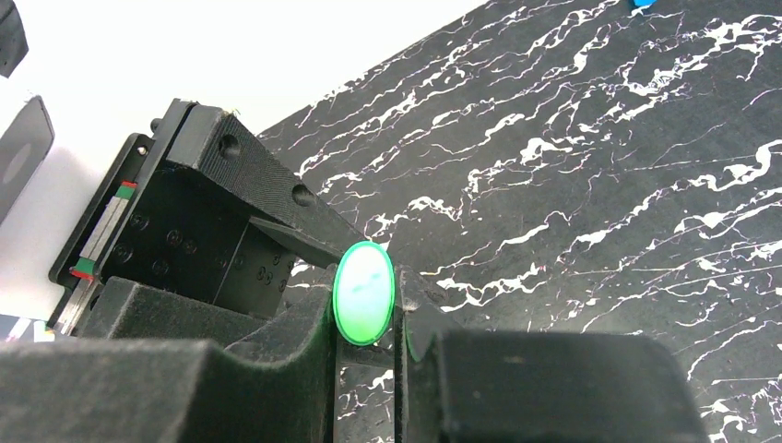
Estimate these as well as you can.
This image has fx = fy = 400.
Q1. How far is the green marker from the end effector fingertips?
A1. 0.049 m.

